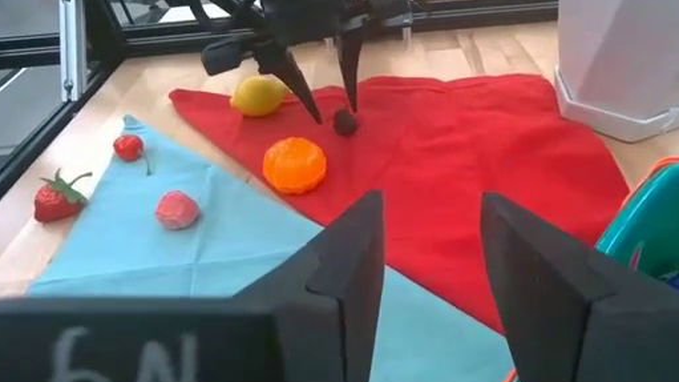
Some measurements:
Starting your eye at the lemon in the image and moving it to the red strawberry at column 60, row 202, does your gaze move right or left?
left

If the image were rotated 180 degrees, which side would the red strawberry at column 60, row 202 be on, right or left?
right

Should someone who says the lemon appears right of the gripper in the wrist camera view be corrected?
yes

